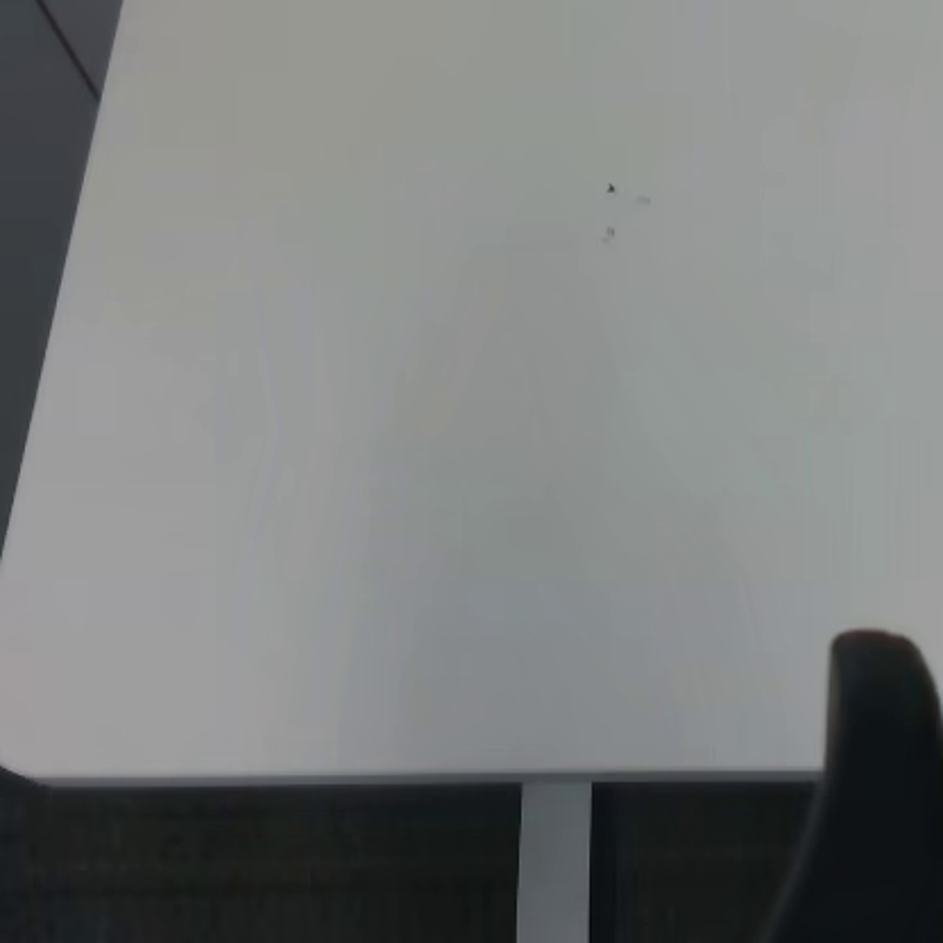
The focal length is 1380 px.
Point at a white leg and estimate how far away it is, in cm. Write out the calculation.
Position in the image: (551, 910)
Opposite edges: (520, 861), (588, 863)
Apparent size = sqrt((588 - 520)**2 + (863 - 861)**2) = 68 px
Real size ~ 6.0 cm
Distance = focal length * real size / apparent size = 1380 * 6.0 / 68 = 121.8 cm
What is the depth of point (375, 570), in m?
0.48
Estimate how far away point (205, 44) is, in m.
0.60
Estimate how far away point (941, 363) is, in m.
0.51
